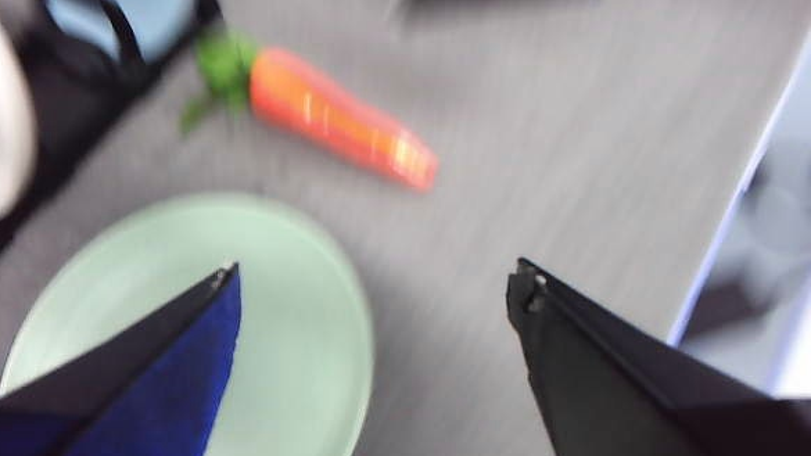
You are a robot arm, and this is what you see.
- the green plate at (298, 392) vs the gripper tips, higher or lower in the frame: lower
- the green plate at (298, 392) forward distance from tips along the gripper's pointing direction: 16 cm
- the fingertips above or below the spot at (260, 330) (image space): above
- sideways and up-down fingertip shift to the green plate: left 4 cm, down 17 cm
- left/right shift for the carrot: left 6 cm
